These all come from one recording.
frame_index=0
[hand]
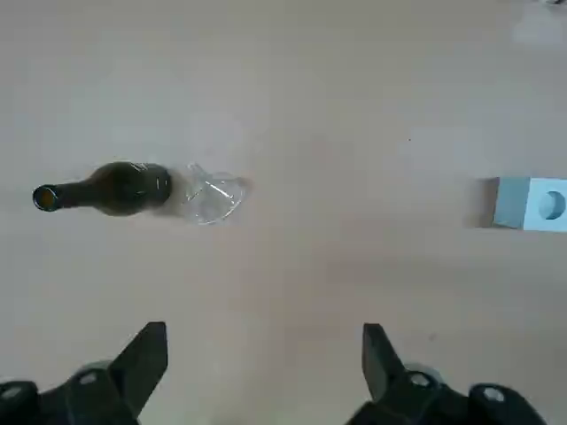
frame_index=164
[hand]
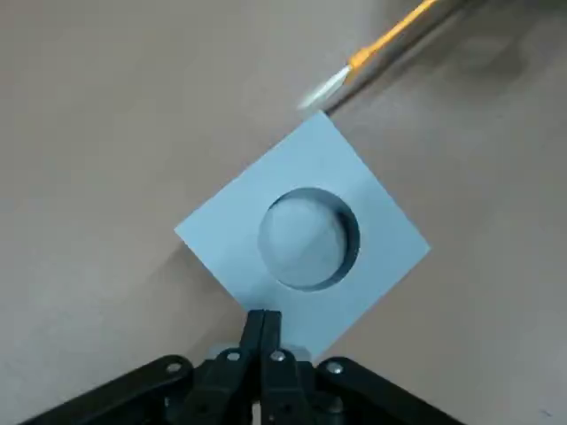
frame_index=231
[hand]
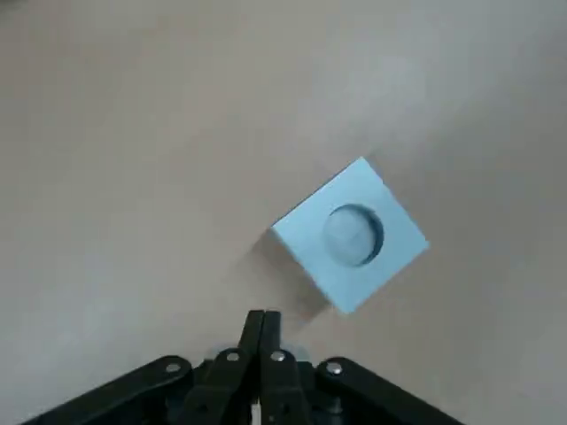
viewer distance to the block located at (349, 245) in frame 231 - 0.285 m
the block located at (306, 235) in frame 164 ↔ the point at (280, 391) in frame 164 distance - 0.099 m
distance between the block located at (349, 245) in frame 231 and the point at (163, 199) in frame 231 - 0.190 m
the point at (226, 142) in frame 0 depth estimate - 0.645 m
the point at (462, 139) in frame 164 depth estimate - 0.263 m
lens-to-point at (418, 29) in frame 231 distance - 0.365 m
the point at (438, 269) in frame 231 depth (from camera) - 0.362 m
